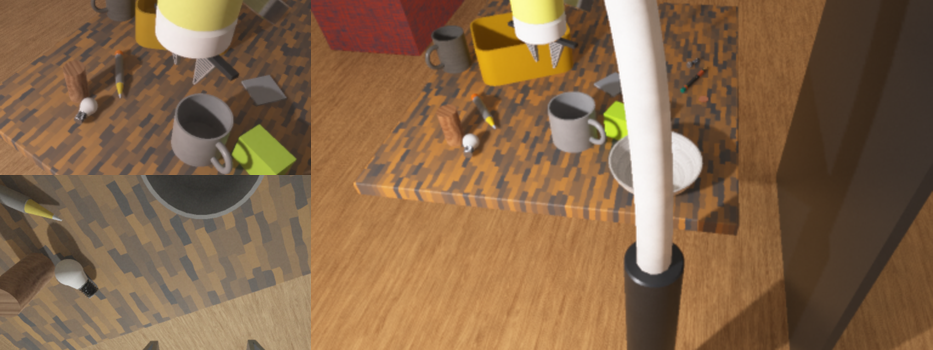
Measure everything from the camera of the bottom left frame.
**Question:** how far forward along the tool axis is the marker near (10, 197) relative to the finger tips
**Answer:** 182 mm

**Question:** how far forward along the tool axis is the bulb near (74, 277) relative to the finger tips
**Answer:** 170 mm

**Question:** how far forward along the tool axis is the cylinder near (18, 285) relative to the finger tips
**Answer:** 138 mm

